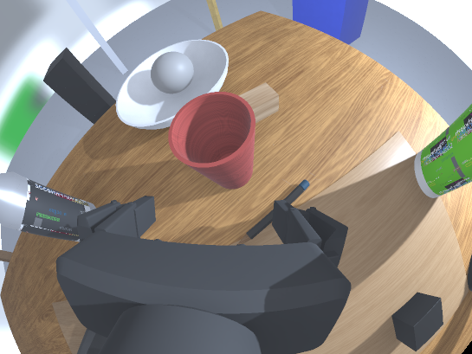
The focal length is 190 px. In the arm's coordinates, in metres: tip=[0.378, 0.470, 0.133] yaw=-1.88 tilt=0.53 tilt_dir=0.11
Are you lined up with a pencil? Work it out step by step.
Pencil: at (268, 218)
Where the gripper would land: (224, 218)
Gap right in the image ≈ 0.047 m
Gap up in the image ≈ -0.002 m
Image right, in the arm's axes = (cos(yaw), sin(yaw)) = (cos(-1.88), sin(-1.88)) = (-0.304, -0.953)
Image up, in the arm's axes = (-sin(yaw), cos(yaw)) = (0.953, -0.304)
Move = gap right × image right + gap up × image up = 0.047 × (-0.304, -0.953) + (-0.002) × (0.953, -0.304) = (-0.016, -0.044) m
Goal = tip + move = (0.378, 0.470) + (-0.016, -0.044) = (0.362, 0.426) m
Distance to move = √((-0.016)² + (-0.044)²) = 0.047 m
Lined up (within 0.02 m)? 0.047 ≥ 0.02, so no
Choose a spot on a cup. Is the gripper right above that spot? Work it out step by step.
Cup: at (216, 138)
Where the gripper would land: (224, 218)
Gap right in the image ≈ -0.002 m
Gap up in the image ≈ 0.076 m
Image right, in the arm's axes = (cos(yaw), sin(yaw)) = (cos(-1.88), sin(-1.88)) = (-0.304, -0.953)
Image up, in the arm's axes = (-sin(yaw), cos(yaw)) = (0.953, -0.304)
Move = gap right × image right + gap up × image up = -0.002 × (-0.304, -0.953) + 0.076 × (0.953, -0.304) = (0.073, -0.021) m
Goal = tip + move = (0.378, 0.470) + (0.073, -0.021) = (0.451, 0.449) m
Distance to move = √(0.073² + (-0.021)²) = 0.076 m
Lined up (within 0.02 m)? 0.076 ≥ 0.02, so no
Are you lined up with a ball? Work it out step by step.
Ball: at (171, 72)
Where the gripper would land: (224, 218)
Gap right in the image ≈ -0.066 m
Gap up in the image ≈ 0.177 m
Image right, in the arm's axes = (cos(yaw), sin(yaw)) = (cos(-1.88), sin(-1.88)) = (-0.304, -0.953)
Image up, in the arm's axes = (-sin(yaw), cos(yaw)) = (0.953, -0.304)
Move = gap right × image right + gap up × image up = -0.066 × (-0.304, -0.953) + 0.177 × (0.953, -0.304) = (0.189, 0.009) m
Goal = tip + move = (0.378, 0.470) + (0.189, 0.009) = (0.567, 0.479) m
Distance to move = √(0.189² + 0.009²) = 0.189 m
Lined up (within 0.02 m)? 0.189 ≥ 0.02, so no
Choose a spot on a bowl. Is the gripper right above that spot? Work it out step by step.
Bowl: at (161, 106)
Where the gripper would land: (224, 218)
Gap right in the image ≈ -0.109 m
Gap up in the image ≈ 0.169 m
Image right, in the arm's axes = (cos(yaw), sin(yaw)) = (cos(-1.88), sin(-1.88)) = (-0.304, -0.953)
Image up, in the arm's axes = (-sin(yaw), cos(yaw)) = (0.953, -0.304)
Move = gap right × image right + gap up × image up = -0.109 × (-0.304, -0.953) + 0.169 × (0.953, -0.304) = (0.194, 0.053) m
Goal = tip + move = (0.378, 0.470) + (0.194, 0.053) = (0.572, 0.523) m
Distance to move = √(0.194² + 0.053²) = 0.201 m
Lined up (within 0.02 m)? 0.201 ≥ 0.02, so no
